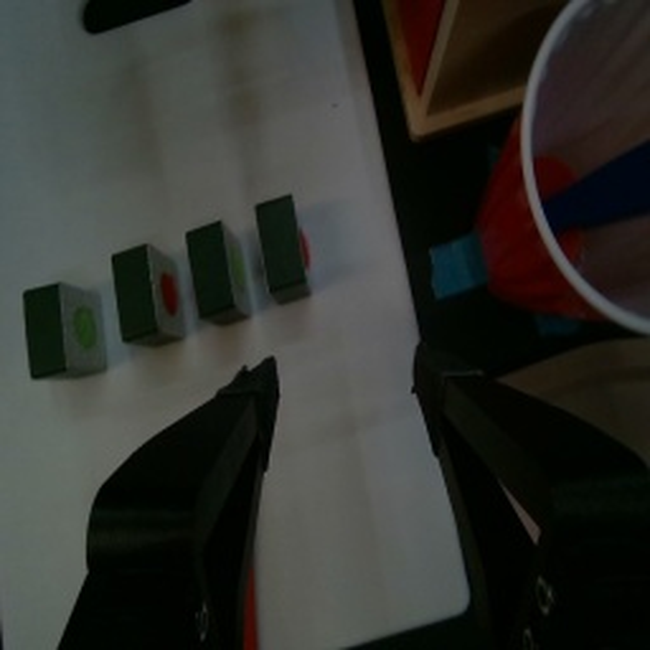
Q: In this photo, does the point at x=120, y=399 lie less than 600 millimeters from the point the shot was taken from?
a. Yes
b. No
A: a
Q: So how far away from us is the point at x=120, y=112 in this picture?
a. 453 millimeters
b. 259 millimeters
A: b
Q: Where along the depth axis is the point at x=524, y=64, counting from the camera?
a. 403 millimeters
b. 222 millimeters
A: b
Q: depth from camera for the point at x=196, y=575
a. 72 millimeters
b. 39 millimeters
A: a
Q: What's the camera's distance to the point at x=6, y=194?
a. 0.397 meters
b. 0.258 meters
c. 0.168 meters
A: b
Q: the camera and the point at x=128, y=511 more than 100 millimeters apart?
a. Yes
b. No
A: b
